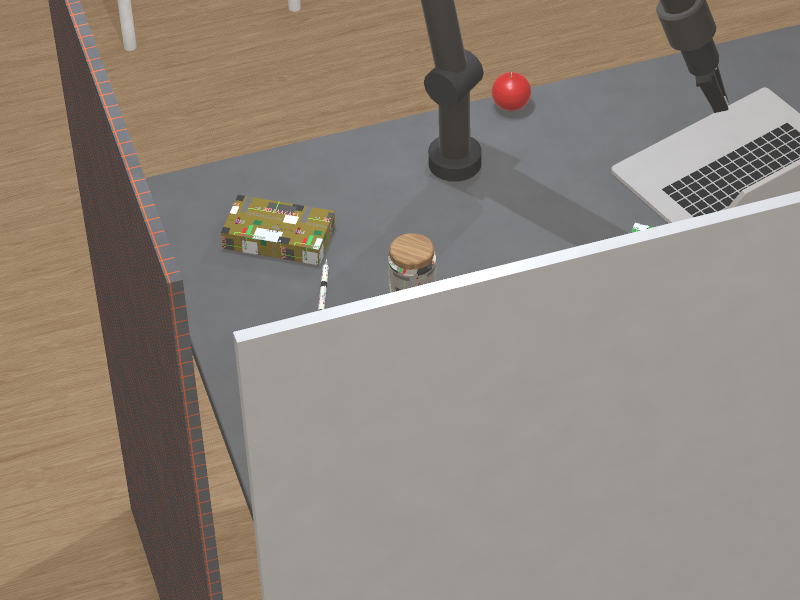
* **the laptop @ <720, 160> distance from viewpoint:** 4.05 m
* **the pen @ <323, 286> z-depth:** 3.88 m
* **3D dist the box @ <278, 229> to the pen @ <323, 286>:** 0.13 m
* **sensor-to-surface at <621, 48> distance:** 5.51 m
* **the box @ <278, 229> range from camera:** 3.93 m
